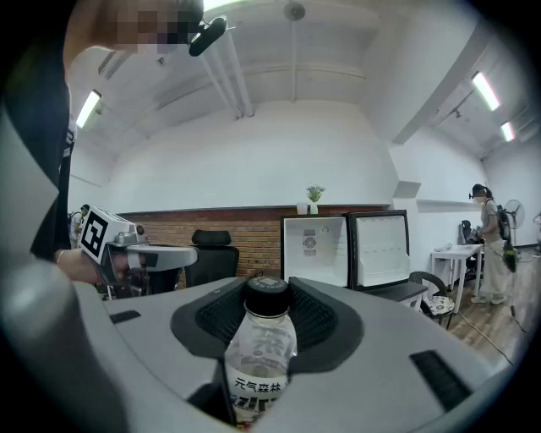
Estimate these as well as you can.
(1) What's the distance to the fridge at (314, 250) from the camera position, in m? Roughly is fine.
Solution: ~0.91 m
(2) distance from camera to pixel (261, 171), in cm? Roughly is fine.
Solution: ~140 cm
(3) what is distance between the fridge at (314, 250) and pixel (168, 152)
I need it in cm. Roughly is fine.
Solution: ~254 cm
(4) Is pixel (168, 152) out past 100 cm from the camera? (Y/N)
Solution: Y
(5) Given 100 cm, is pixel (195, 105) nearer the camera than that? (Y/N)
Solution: N
